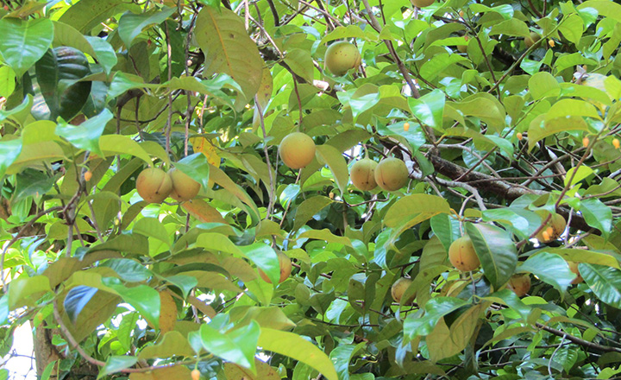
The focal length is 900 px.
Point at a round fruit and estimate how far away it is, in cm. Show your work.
Pixel: (341, 58)
Edge pixels: (325, 64), (359, 52)
Size in the image = sqrt((359 - 325)^2 + (64 - 52)^2) = 36 px
True size ≈ 6.7 cm
Depth = focal length * true size / size in the image = 900 * 6.7 / 36 = 167.5 cm
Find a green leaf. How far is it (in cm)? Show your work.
Pixel: (229, 50)
Edge pixels: (203, 7), (254, 96)
Size in the image = sqrt((254 - 203)^2 + (96 - 7)^2) = 103 px
True size ≈ 17.6 cm
Depth = focal length * true size / size in the image = 900 * 17.6 / 103 = 153.8 cm
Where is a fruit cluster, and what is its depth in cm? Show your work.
Pixel: (166, 185)
Edge pixels: (136, 183), (199, 188)
Size in the image = sqrt((199 - 136)^2 + (188 - 183)^2) = 63 px
True size ≈ 9.7 cm
Depth = focal length * true size / size in the image = 900 * 9.7 / 63 = 138.6 cm
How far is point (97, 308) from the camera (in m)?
1.270
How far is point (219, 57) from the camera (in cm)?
155.2
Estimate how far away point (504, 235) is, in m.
1.391
